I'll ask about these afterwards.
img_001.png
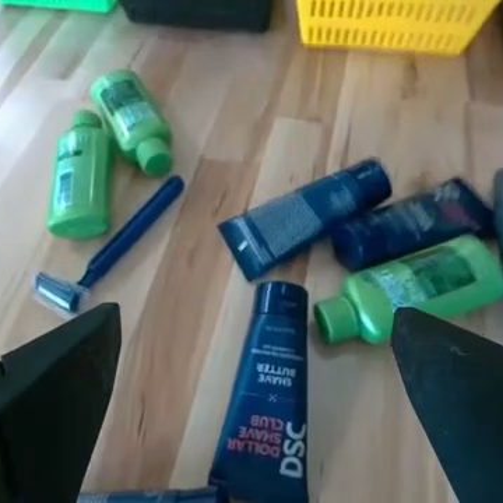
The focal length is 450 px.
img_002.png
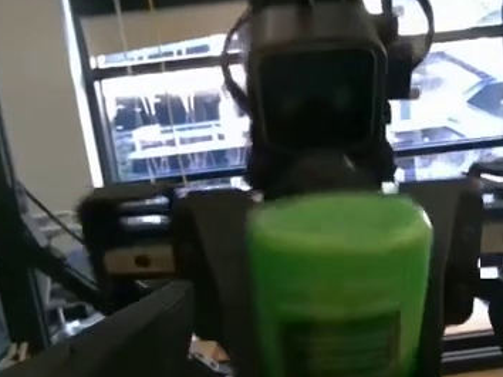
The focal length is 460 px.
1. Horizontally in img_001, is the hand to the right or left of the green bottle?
left
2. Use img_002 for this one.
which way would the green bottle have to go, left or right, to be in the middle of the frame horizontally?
left
